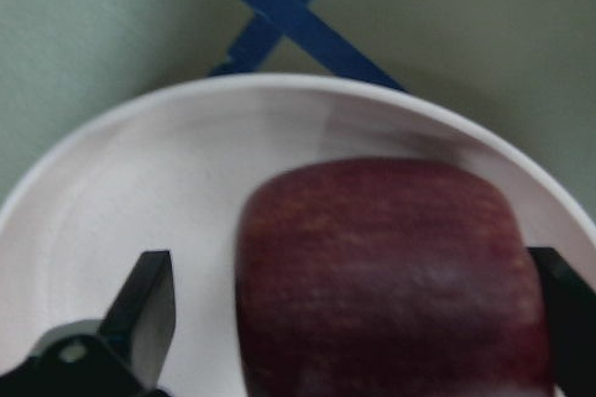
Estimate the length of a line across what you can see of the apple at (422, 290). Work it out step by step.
True size ≈ 6.1 cm
Opposite edges: (236, 290), (539, 290)
Size in the image = 539 - 236 = 303 px
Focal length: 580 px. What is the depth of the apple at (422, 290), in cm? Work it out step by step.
Distance = focal length × true size / size in the image = 580 × 6.1 / 303 = 11.7 cm
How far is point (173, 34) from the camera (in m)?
0.17
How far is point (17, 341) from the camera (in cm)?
18.7
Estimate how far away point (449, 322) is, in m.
0.11
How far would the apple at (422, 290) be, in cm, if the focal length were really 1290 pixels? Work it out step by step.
Distance = focal length × true size / size in the image = 1290 × 6.1 / 303 = 26.0 cm
